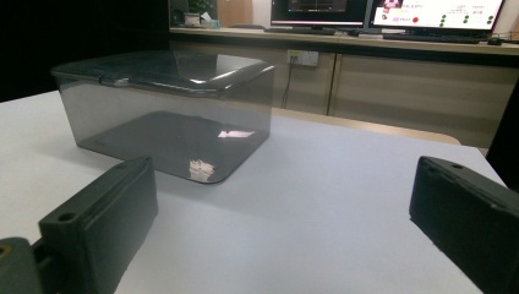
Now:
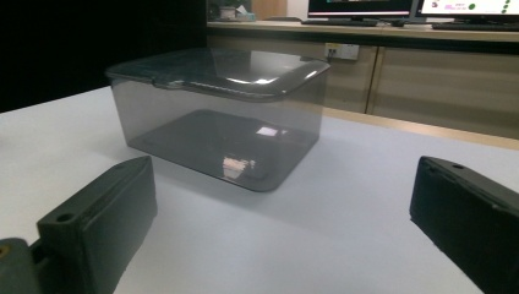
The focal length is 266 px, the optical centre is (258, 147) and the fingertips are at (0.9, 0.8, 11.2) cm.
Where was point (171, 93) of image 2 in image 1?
[120, 92]
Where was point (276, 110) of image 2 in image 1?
[220, 106]
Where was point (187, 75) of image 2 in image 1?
[134, 73]
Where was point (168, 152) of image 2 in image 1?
[119, 151]
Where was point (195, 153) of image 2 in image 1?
[145, 151]
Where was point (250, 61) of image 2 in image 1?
[201, 62]
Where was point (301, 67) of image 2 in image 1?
[249, 67]
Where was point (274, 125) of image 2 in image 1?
[220, 121]
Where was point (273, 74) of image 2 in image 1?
[219, 72]
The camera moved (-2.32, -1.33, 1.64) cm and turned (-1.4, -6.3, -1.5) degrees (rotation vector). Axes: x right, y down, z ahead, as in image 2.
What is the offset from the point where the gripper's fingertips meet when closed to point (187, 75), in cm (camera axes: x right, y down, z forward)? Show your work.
Same point in image 1: (134, 73)
Lens distortion: small
Corrected for the turn = (134, 73) rotated by (1.4, 6.3, 1.5) degrees = (169, 67)
Parallax in x = 169 - 187 = -18 px
Pixels from centre = 169 - 258 = -89 px
Depth = (focal length · move right - pixels from centre · move ahead) / parallax = (266 · (-2.32) - (-89) · 1.64) / (-18) = (-617.12 - (-145.96)) / (-18) = -471.16 / (-18) = 26.2 cm
Right of the camera = (x - centre x) · depth / focal length = (187 - 258) · 26.2 / 266 = -7.0 cm
Down from the camera = (y - centre y) · depth / focal length = (75 - 147) · 26.2 / 266 = -7.1 cm
Offset = (right, down, depth) - fingertips = (-7.0, -7.1, 26.2) - (0.9, 0.8, 11.2) = (-7.9, -7.9, 15.0) cm
Would closing now pinch that exact spot? no
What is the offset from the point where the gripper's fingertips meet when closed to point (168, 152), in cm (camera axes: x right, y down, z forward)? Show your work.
Same point in image 1: (119, 151)
Lens distortion: small
Corrected for the turn = (119, 151) rotated by (1.4, 6.3, 1.5) degrees = (154, 141)
Parallax in x = 154 - 168 = -14 px
Pixels from centre = 154 - 258 = -104 px
Depth = (focal length · move right - pixels from centre · move ahead) / parallax = (266 · (-2.32) - (-104) · 1.64) / (-14) = (-617.12 - (-170.56)) / (-14) = -446.56 / (-14) = 31.9 cm
Right of the camera = (x - centre x) · depth / focal length = (168 - 258) · 31.9 / 266 = -10.8 cm
Down from the camera = (y - centre y) · depth / focal length = (152 - 147) · 31.9 / 266 = 0.6 cm
Offset = (right, down, depth) - fingertips = (-10.8, 0.6, 31.9) - (0.9, 0.8, 11.2) = (-11.7, -0.2, 20.7) cm
Would closing now pinch that exact spot? no
